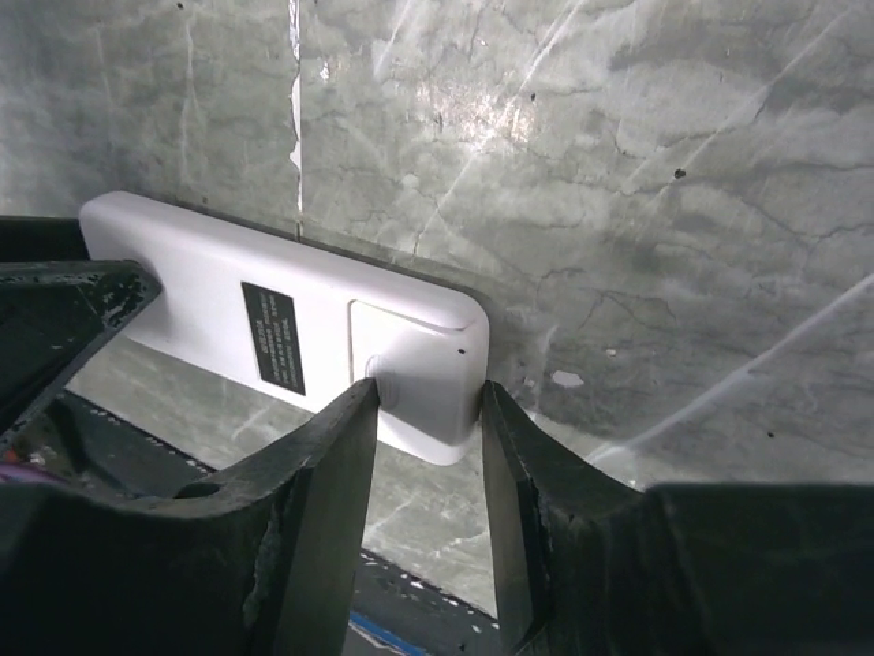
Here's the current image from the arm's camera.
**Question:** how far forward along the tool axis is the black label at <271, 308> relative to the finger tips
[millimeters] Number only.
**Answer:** 17

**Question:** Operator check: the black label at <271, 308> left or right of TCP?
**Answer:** left

